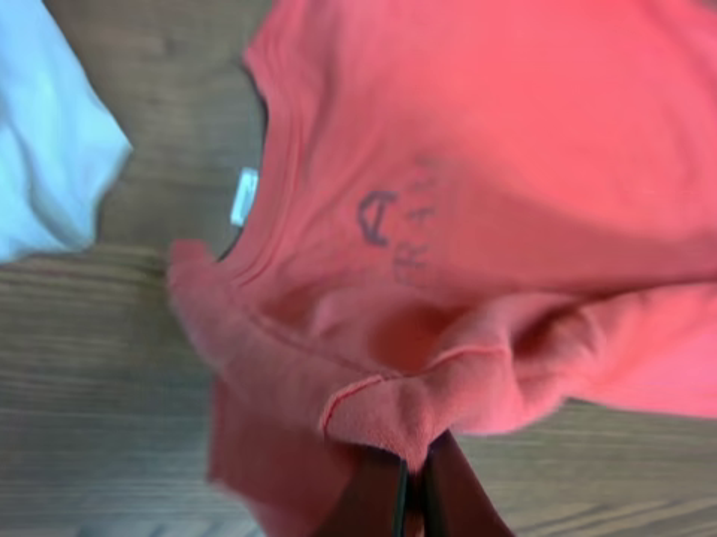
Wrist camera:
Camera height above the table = 31.3 cm.
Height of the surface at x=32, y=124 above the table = 3.0 cm.
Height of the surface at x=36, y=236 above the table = 2.5 cm.
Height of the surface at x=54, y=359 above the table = 0.0 cm.
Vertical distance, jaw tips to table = 22.3 cm.
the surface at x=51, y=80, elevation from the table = 3.6 cm.
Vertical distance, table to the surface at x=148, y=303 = 0.0 cm.
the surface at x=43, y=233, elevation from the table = 2.6 cm.
